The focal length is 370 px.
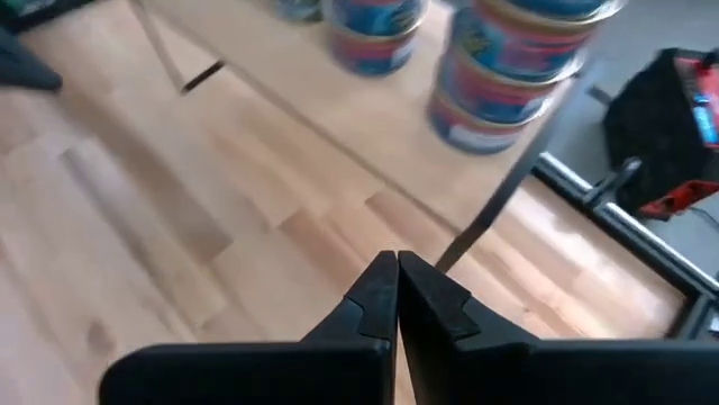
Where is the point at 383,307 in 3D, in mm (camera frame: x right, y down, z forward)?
(3, 20, 69)

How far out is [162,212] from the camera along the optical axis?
408mm

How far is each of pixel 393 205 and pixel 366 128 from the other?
15.1cm

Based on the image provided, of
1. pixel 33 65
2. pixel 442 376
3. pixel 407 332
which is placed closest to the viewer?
pixel 442 376

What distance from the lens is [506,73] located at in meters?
0.220

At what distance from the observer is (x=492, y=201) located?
0.244 m

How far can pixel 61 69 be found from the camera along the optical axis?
48.5 centimetres

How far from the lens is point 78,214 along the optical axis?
40.0 centimetres

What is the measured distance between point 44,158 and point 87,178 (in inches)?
2.44

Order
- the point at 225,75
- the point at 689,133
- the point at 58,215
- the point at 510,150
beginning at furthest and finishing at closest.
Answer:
1. the point at 689,133
2. the point at 225,75
3. the point at 58,215
4. the point at 510,150

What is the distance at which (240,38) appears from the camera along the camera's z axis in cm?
33.3

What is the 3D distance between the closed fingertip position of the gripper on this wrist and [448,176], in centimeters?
18.7

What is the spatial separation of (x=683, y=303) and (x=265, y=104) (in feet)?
1.813

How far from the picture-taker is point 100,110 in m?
0.461

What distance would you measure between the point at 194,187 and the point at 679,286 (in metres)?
0.567

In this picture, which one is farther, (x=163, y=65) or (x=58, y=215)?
(x=163, y=65)

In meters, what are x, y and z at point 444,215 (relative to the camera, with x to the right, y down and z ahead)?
(0.057, 0.009, 0.270)

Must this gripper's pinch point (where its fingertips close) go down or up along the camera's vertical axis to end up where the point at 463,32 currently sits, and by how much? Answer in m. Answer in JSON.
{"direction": "up", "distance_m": 0.123}

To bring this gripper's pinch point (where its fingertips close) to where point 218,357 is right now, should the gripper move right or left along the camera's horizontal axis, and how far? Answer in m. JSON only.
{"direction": "left", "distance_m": 0.025}

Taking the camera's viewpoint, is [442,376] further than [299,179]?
No

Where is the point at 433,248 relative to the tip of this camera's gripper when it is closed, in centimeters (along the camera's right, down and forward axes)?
(6.4, 3.2, 30.4)

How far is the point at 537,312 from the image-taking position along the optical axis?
39.0 centimetres

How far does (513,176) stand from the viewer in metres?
0.254

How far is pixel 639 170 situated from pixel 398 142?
1.447 meters

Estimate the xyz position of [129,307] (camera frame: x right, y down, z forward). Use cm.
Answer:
(-23.8, 10.4, 36.2)

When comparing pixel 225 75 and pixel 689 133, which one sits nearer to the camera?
pixel 225 75

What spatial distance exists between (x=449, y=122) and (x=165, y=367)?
0.877ft
